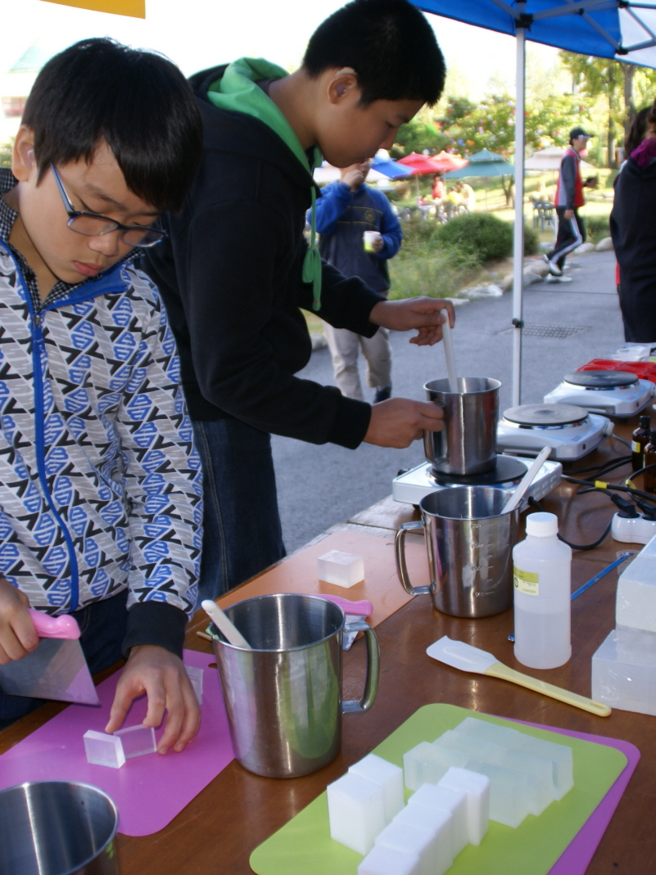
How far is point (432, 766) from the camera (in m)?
0.939
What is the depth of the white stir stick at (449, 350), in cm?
182.9
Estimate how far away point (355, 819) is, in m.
0.865
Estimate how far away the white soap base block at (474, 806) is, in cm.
87.5
